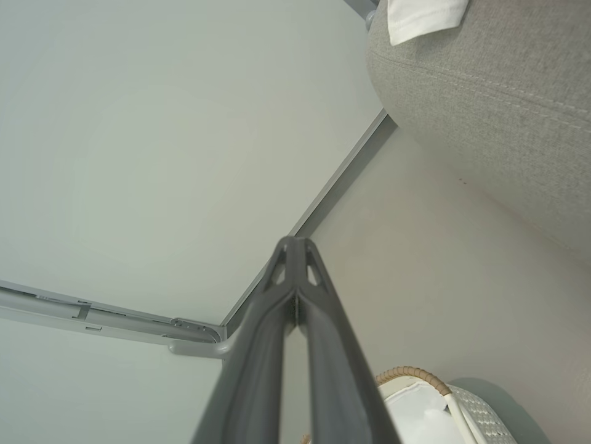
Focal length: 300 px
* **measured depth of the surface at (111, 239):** 78.1 centimetres.
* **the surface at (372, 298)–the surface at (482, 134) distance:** 49.3 centimetres.
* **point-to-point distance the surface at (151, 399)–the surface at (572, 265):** 90.9 centimetres.
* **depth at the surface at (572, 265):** 40.2 centimetres.
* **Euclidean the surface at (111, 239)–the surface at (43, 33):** 46.3 centimetres.
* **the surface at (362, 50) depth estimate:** 67.1 centimetres.
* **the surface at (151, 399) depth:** 73.0 centimetres.
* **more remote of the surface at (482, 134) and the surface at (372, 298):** The surface at (372, 298).
